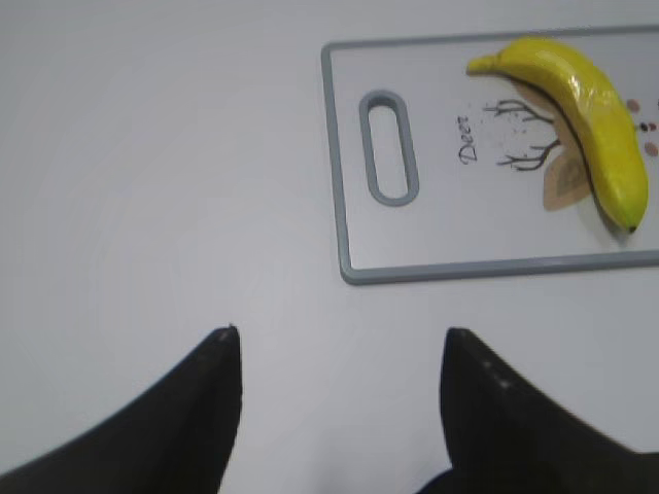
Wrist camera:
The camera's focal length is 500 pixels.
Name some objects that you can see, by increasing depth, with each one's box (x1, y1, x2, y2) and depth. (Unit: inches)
yellow banana: [467, 37, 649, 233]; 15.0 in
white cutting board: [323, 28, 659, 283]; 15.1 in

